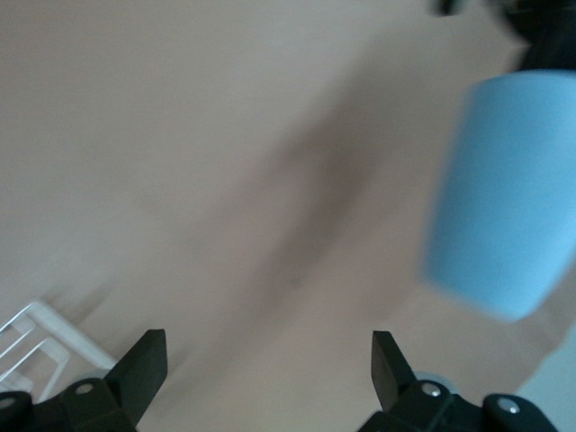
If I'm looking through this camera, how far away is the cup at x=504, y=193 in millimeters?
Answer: 241
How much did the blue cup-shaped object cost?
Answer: Can't tell from the photo
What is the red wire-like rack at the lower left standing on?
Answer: The rack at the lower left is white, not red, and it's on a pale surface.
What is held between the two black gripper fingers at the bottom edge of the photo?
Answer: Nothing
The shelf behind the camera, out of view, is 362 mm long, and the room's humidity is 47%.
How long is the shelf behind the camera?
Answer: The shelf behind the camera is 362 mm long.
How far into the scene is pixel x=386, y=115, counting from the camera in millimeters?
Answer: 581
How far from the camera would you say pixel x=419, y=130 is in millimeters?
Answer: 597
